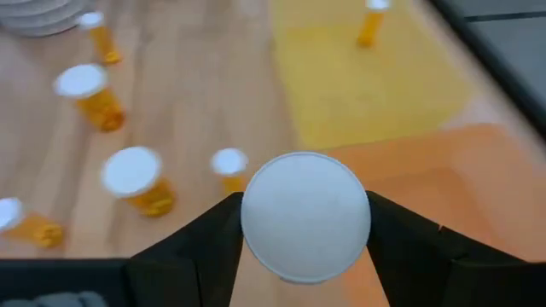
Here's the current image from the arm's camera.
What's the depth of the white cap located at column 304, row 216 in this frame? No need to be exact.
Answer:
Approximately 4 in.
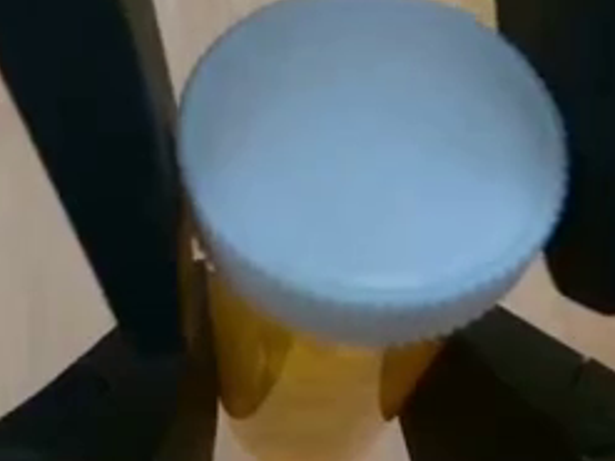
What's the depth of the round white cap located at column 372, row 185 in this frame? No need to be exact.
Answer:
Approximately 2 in.
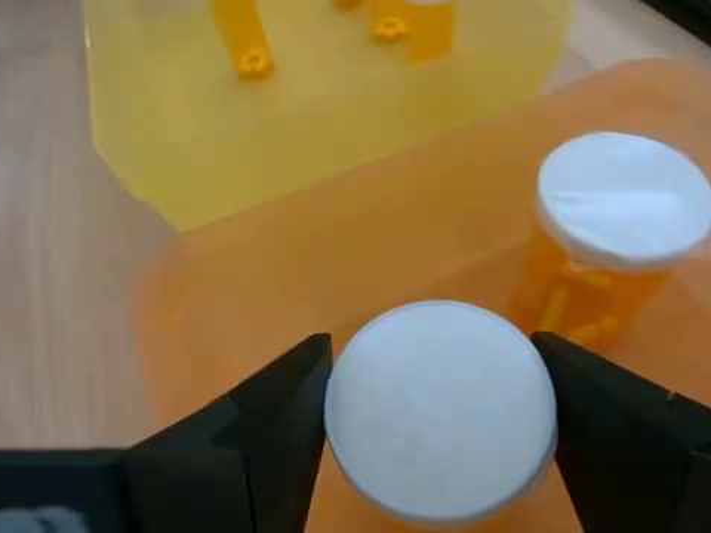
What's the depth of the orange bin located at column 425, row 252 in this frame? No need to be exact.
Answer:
Approximately 8 in.
